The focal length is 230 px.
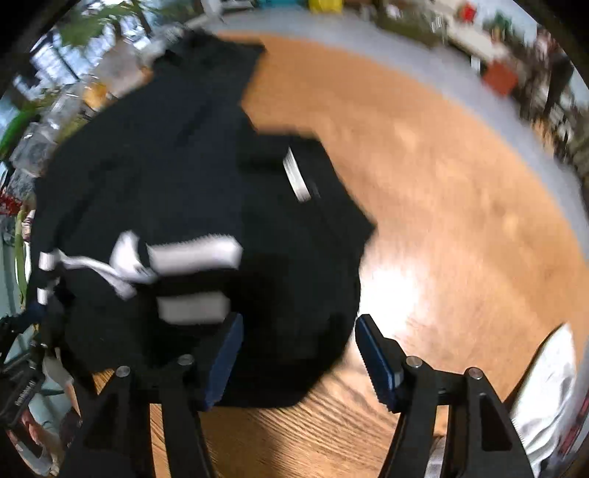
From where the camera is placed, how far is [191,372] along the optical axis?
0.225 ft

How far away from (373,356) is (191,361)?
0.241 ft

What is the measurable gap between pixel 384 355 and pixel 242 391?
0.393 ft

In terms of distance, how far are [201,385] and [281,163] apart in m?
0.17

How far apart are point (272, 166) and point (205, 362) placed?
0.16m

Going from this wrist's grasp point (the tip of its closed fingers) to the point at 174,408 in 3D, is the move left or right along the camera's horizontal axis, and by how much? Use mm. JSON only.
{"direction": "left", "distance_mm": 38}

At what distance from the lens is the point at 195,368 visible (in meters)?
0.07

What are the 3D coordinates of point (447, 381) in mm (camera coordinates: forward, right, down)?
(62, 59, 49)

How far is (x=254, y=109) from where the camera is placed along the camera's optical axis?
217 mm

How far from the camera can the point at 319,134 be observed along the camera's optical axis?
205mm

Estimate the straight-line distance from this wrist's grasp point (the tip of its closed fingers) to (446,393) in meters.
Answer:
0.09

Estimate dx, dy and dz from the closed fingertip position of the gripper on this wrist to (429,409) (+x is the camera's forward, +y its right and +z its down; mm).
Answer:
(-83, 40, 11)

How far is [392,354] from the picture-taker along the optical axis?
0.08 meters

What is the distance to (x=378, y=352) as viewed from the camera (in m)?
0.08

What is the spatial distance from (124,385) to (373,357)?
0.10 metres

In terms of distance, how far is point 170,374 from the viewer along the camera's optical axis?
2.51 inches

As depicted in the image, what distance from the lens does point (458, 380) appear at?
61 millimetres

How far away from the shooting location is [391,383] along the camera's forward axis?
6.6 centimetres

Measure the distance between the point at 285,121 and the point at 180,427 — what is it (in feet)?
0.84

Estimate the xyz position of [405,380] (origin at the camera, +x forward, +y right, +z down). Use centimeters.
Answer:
(6.7, 4.1, 4.7)

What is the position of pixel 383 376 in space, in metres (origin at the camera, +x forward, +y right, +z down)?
(0.071, 0.034, 0.046)
